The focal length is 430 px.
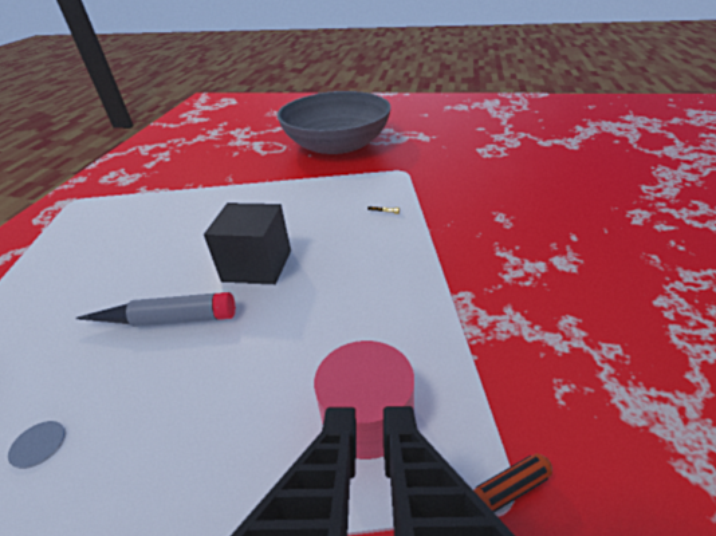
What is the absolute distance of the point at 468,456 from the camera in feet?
0.62

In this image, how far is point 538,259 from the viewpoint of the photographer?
0.986 ft

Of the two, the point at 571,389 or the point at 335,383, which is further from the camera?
the point at 571,389

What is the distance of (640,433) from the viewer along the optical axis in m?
0.19

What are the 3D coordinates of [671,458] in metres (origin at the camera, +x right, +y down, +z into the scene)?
(0.140, 0.085, 0.184)

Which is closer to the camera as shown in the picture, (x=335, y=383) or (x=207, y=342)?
(x=335, y=383)

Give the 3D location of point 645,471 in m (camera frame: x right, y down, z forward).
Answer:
(0.126, 0.089, 0.180)

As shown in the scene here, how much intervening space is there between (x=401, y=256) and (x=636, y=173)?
24.7cm

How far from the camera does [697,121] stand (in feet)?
1.54

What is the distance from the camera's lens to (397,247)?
319 millimetres

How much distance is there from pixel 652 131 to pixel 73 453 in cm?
56.3

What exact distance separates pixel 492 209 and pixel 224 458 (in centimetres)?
27.1

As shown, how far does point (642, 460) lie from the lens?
184 millimetres

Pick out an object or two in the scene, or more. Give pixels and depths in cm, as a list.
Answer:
- bolt (385,209): 35.4 cm
- bowl (333,117): 51.0 cm
- cylinder (365,387): 18.7 cm
- marker (168,310): 26.1 cm
- cube (248,243): 27.5 cm
- screwdriver (495,493): 16.6 cm

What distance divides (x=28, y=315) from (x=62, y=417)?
0.10m

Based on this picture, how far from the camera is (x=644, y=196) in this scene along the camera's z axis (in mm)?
356

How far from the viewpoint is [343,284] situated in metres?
0.29

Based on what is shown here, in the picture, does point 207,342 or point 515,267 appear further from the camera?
point 515,267
